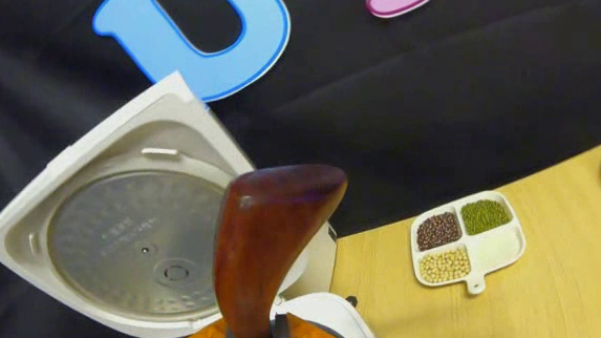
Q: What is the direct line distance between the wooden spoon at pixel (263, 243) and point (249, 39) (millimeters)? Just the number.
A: 504
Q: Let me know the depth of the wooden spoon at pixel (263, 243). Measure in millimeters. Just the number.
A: 89
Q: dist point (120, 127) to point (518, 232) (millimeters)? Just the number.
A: 479
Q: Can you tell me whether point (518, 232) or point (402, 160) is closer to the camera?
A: point (518, 232)
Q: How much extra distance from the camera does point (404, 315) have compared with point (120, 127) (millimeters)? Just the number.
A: 211
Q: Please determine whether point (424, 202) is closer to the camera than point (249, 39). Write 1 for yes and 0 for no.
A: 0
